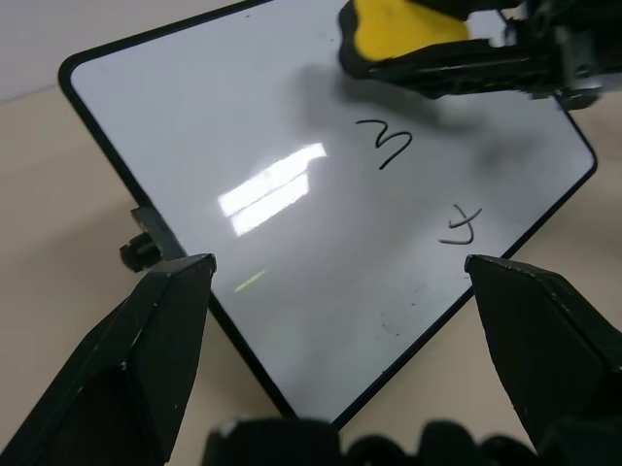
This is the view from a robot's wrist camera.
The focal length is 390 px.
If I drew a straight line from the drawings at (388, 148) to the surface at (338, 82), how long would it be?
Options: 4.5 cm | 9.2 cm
4.5 cm
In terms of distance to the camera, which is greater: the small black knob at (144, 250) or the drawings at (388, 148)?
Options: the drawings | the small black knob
the drawings
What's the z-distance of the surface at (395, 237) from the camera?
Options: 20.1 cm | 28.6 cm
20.1 cm
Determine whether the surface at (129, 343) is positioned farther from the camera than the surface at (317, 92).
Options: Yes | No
No
